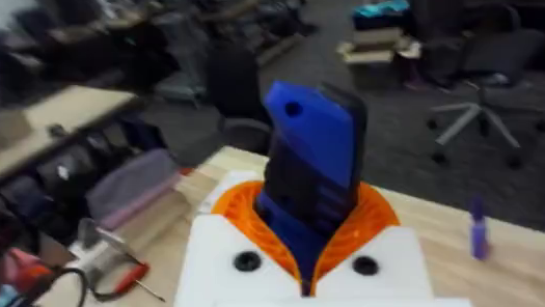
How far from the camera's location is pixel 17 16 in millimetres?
4519

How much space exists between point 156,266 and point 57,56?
3.902 m

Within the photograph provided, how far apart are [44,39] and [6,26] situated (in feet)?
3.161

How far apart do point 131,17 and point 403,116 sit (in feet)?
7.963

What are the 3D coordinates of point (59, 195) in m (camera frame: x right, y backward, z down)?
(-1.125, -2.097, 0.224)

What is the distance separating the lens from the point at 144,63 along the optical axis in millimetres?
4034

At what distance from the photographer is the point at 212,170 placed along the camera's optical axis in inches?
42.25

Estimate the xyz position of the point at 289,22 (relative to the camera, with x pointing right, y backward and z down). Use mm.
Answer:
(221, -4948, -1706)

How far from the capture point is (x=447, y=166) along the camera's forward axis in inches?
85.27

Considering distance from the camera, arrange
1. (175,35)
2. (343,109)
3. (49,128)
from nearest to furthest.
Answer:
(343,109)
(49,128)
(175,35)

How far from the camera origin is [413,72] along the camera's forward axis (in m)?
3.019

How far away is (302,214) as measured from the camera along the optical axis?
0.166 metres

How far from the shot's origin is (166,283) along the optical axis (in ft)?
2.485

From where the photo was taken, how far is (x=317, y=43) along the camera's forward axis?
189.06 inches

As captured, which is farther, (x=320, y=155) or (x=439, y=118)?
(x=439, y=118)

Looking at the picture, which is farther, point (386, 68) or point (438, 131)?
point (386, 68)

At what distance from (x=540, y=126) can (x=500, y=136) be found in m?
0.217

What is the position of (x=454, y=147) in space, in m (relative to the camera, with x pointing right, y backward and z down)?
(1.126, -2.282, -0.036)

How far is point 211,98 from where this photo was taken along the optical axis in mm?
2012

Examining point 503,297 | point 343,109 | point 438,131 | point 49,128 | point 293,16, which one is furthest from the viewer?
point 293,16

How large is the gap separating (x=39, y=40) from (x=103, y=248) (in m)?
4.151

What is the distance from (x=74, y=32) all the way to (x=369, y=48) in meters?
2.938

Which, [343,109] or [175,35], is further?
[175,35]
